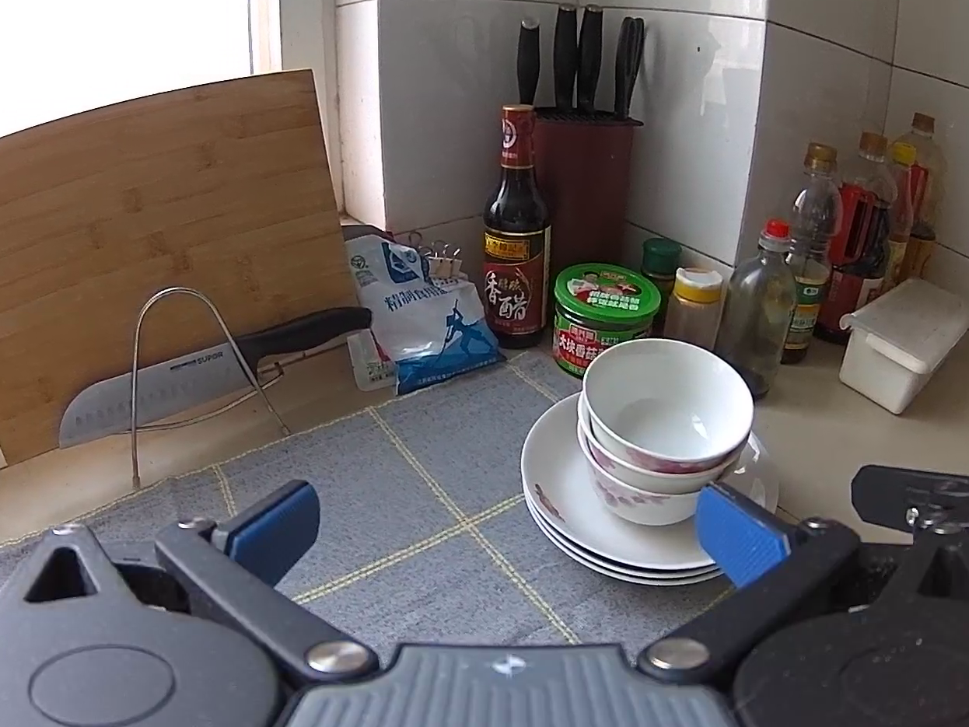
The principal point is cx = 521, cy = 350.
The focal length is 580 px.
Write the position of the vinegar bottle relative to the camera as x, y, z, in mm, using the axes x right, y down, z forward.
(8, -110, 542)

